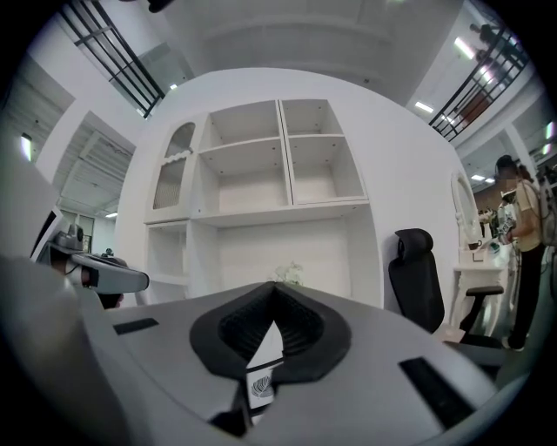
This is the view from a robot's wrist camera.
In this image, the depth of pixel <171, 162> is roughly 52.9 centimeters.
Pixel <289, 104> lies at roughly 59.4 centimeters from the camera.
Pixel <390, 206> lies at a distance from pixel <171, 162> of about 124.1 centimeters.
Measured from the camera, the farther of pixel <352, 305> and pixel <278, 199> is pixel <278, 199>.
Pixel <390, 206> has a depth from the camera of 64.9 centimeters.
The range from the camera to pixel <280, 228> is 69.6 centimeters.
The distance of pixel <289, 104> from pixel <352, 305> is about 87.4 centimeters.
